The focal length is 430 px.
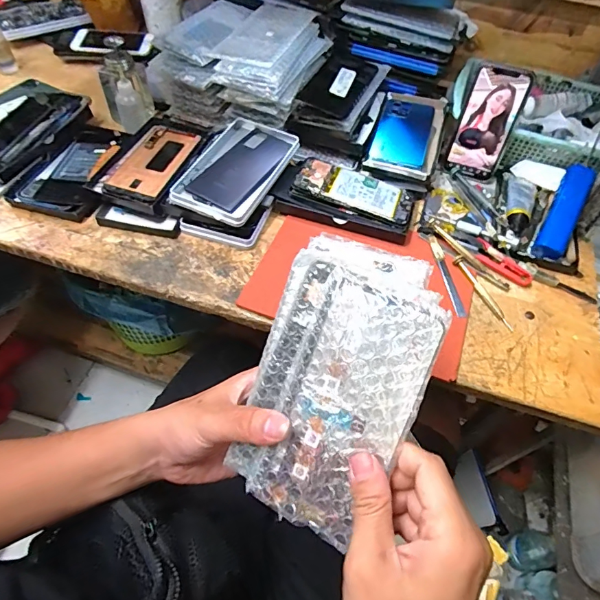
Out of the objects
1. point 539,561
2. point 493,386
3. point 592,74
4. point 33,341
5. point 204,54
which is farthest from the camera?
point 33,341

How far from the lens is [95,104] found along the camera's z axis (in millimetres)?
690

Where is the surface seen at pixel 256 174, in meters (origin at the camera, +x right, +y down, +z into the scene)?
(-0.057, -0.165, 0.568)

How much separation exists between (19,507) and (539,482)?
0.98 m

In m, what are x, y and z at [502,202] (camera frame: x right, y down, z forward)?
(0.283, -0.137, 0.606)

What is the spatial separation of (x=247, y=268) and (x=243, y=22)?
0.37 meters

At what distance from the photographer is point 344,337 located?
0.27 metres

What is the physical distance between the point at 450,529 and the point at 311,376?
0.12m

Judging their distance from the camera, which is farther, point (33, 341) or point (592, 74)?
point (33, 341)

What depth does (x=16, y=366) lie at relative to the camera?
3.598 ft

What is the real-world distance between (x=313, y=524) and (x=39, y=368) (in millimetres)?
1075

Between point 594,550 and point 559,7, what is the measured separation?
0.72 meters

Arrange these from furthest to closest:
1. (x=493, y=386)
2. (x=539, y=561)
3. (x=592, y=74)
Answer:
(x=539, y=561) > (x=592, y=74) > (x=493, y=386)

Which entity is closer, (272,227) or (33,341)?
(272,227)

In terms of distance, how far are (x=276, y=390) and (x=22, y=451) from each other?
213 millimetres

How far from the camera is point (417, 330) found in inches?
10.35

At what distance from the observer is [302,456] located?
0.941 ft

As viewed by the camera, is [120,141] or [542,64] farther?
[542,64]

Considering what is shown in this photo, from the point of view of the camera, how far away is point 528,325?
1.660 feet

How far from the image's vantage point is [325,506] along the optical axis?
0.922ft

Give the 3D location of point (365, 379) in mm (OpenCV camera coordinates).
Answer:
(41, 49, 269)

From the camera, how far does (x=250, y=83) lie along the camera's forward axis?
0.56 metres

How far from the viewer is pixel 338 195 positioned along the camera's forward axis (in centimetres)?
57.7
